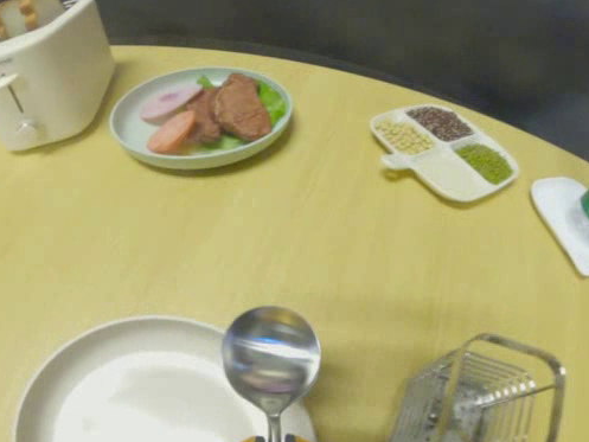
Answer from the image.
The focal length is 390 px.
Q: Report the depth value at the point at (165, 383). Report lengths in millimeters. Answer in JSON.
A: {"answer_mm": 235}
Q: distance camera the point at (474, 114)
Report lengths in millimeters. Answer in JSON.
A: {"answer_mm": 514}
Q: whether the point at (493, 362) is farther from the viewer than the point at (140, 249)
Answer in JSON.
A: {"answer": false}
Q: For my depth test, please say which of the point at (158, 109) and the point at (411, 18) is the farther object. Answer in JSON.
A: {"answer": "point at (411, 18)"}
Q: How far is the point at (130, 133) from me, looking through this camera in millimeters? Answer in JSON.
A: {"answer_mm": 414}
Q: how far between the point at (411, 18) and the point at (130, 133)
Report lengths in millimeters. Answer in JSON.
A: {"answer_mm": 455}
